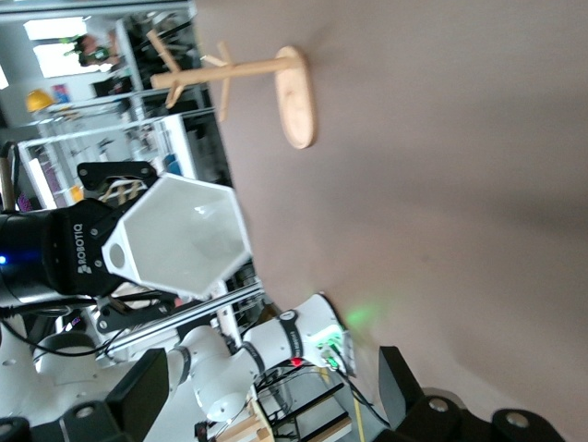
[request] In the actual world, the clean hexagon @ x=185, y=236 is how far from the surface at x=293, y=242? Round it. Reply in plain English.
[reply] The 3D distance between the clean hexagon @ x=185, y=236 and the surface at x=293, y=242 comes to 90 cm.
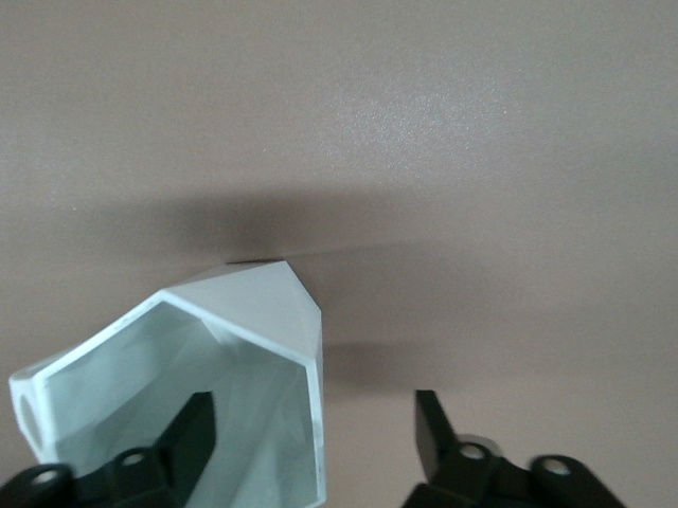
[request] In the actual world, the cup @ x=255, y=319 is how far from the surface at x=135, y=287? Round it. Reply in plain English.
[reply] The 3D distance between the cup @ x=255, y=319 and the surface at x=135, y=287 comes to 11 cm.
